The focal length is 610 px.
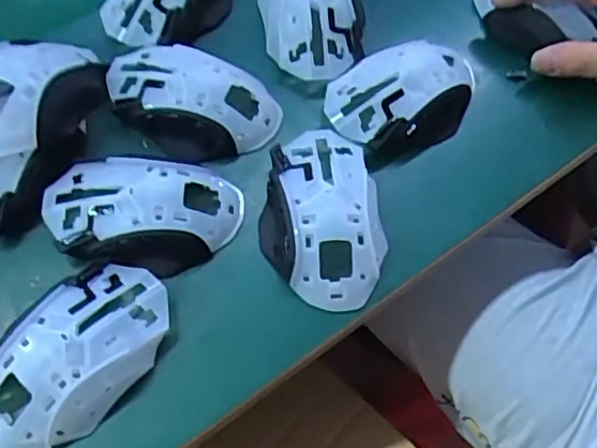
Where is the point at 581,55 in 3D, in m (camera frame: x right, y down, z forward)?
(0.196, -0.117, 0.422)

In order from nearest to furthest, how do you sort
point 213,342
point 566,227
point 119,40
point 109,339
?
point 109,339
point 213,342
point 119,40
point 566,227

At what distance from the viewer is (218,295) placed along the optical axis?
0.37 meters

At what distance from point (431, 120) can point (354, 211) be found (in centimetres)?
9.5

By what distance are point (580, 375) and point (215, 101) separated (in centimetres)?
32.3

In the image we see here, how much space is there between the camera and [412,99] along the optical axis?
40.2cm

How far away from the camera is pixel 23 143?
1.208ft

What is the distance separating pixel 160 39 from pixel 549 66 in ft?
0.91

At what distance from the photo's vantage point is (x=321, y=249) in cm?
35.7

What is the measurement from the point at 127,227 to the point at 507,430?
0.32 metres

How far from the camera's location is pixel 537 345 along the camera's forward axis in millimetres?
445

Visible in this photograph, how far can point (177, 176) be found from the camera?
0.37 meters

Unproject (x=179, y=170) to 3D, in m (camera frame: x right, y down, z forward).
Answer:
(-0.074, -0.033, 0.377)

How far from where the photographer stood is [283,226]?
368 millimetres

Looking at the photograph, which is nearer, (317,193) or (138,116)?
(317,193)

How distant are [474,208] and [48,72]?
288mm

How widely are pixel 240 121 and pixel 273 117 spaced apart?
0.03 meters

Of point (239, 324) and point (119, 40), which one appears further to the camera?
point (119, 40)

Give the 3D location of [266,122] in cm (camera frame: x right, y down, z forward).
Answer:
(-2.2, -6.9, 41.5)

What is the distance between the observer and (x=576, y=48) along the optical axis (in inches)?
16.68

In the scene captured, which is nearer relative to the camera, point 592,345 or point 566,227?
point 592,345

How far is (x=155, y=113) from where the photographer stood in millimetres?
401

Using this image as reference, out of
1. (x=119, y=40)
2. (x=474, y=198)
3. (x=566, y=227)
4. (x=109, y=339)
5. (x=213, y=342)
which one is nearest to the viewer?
(x=109, y=339)
